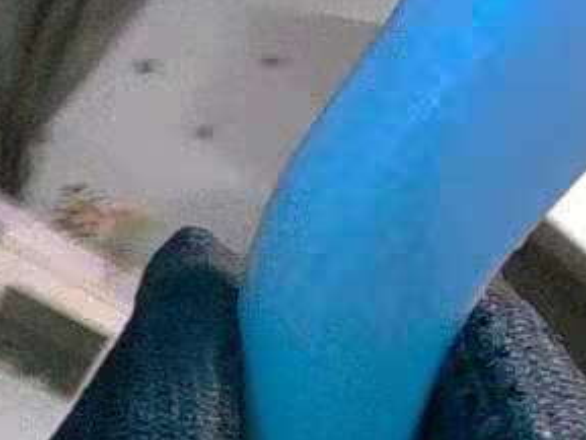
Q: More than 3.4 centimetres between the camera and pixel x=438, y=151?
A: Yes
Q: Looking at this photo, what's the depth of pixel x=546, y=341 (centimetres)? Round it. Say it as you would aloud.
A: Seven centimetres
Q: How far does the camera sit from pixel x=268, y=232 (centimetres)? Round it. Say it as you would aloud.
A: Eight centimetres
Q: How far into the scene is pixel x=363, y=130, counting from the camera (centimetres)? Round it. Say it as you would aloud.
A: Seven centimetres
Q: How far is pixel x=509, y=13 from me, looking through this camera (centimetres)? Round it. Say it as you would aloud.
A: Seven centimetres
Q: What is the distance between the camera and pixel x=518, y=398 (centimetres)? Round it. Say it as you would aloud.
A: Six centimetres
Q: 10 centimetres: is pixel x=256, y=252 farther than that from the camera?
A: No
